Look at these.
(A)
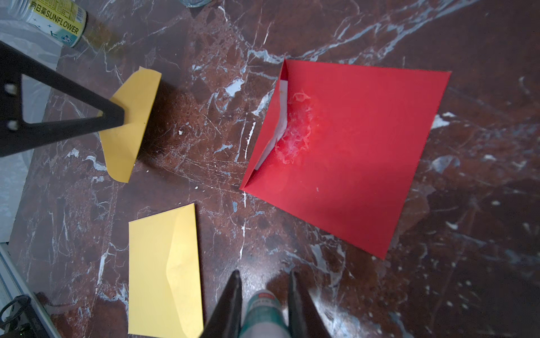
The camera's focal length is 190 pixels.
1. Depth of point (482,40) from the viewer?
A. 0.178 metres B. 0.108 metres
B. 0.108 metres
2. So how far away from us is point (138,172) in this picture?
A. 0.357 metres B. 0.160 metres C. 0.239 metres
C. 0.239 metres
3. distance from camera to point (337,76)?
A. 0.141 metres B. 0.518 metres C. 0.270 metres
A. 0.141 metres
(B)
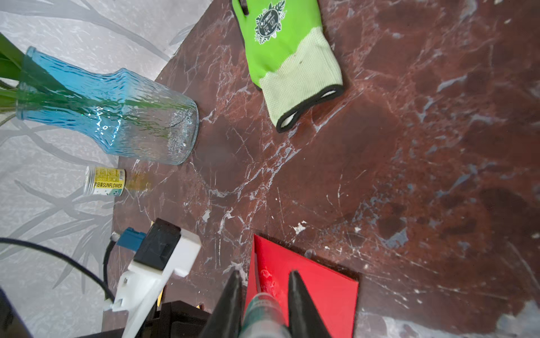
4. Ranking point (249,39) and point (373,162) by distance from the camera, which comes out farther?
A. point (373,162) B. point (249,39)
B. point (249,39)
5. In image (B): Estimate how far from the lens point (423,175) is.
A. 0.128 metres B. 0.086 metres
A. 0.128 metres
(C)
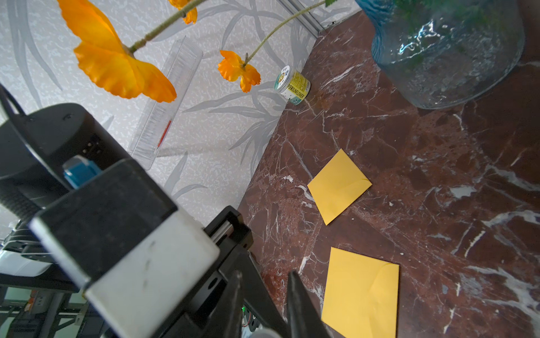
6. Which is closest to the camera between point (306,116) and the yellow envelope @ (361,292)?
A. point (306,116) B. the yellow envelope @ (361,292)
B. the yellow envelope @ (361,292)
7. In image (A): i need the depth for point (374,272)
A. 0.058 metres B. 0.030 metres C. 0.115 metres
C. 0.115 metres
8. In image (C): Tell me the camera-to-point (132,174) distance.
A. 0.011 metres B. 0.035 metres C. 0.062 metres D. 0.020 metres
C. 0.062 metres
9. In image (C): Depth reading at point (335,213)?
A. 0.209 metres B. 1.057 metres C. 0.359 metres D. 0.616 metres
C. 0.359 metres
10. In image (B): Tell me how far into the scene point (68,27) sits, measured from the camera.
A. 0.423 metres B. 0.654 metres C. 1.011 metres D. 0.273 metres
A. 0.423 metres
